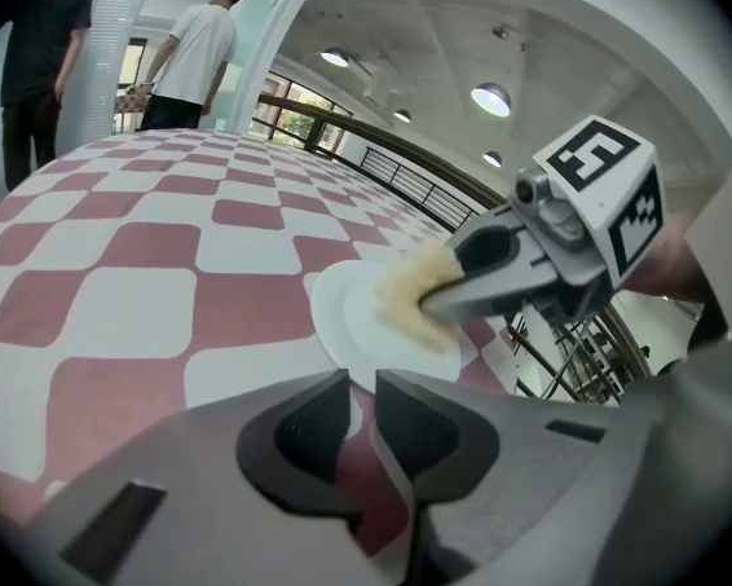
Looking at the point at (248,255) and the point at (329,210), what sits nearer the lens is the point at (248,255).
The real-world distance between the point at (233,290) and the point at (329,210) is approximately 9.1 inches.
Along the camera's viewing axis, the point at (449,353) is 7.1 inches out.
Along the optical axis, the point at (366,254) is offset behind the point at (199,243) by 4.8 inches.
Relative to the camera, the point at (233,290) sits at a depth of 5.0 inches.
